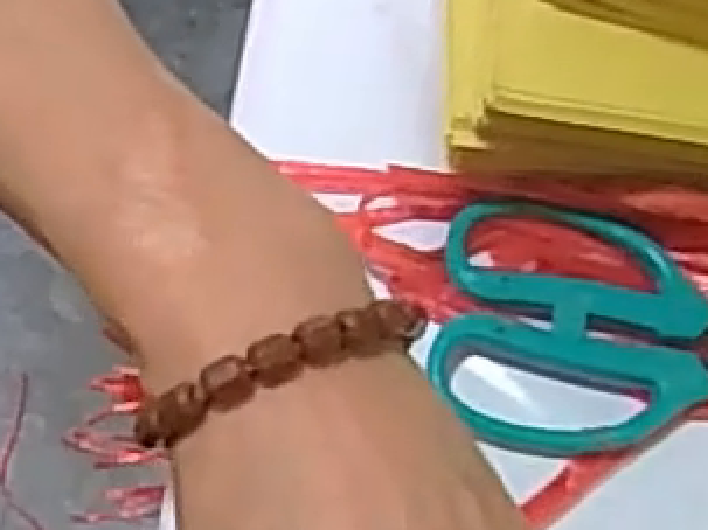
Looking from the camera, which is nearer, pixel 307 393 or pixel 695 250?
pixel 307 393

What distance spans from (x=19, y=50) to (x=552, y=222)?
0.239 meters

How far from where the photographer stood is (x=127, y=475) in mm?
1353

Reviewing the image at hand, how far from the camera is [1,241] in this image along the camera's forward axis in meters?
1.487

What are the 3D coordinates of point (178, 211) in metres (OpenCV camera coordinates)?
(-0.034, -0.010, 0.271)

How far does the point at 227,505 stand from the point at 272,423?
0.66 inches

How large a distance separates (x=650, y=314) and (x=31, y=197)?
0.246 meters

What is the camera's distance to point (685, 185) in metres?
0.463

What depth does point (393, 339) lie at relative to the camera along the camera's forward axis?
0.274m

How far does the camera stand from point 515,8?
17.68 inches

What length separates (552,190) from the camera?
46.6 centimetres

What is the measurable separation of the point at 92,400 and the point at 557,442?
3.270 ft

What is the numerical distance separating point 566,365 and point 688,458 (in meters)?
0.044

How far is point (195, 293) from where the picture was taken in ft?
0.872

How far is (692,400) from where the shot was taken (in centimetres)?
44.7

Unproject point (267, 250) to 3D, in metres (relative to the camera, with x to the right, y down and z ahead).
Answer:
(-0.017, -0.003, 0.275)

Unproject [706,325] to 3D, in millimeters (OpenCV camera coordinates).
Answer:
(109, 18, 463)

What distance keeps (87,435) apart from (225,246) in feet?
3.727

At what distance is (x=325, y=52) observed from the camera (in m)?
0.542
